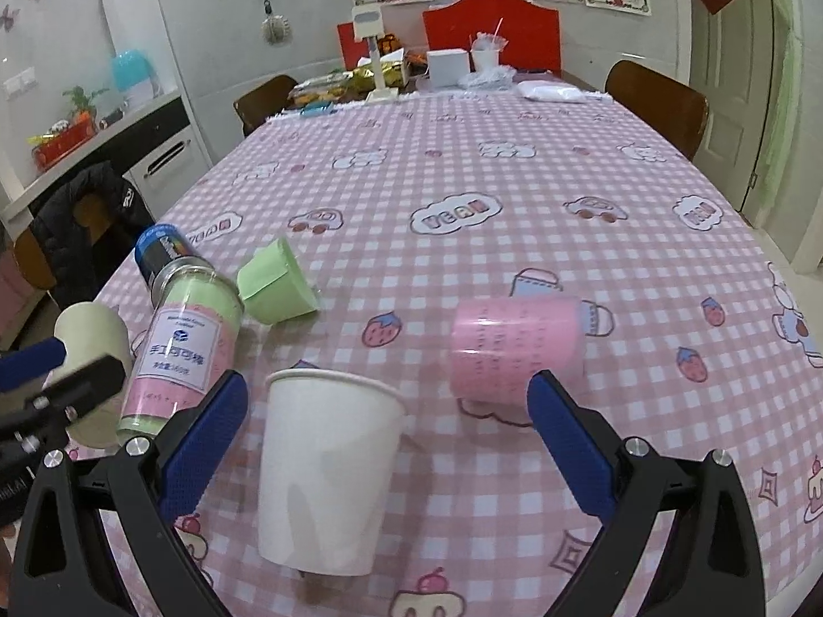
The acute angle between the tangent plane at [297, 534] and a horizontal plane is 18 deg.
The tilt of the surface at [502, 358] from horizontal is 40 deg.
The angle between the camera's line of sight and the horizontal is 48 deg.
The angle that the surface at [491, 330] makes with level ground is 13 deg.
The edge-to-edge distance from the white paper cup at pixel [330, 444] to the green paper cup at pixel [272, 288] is 0.089m.
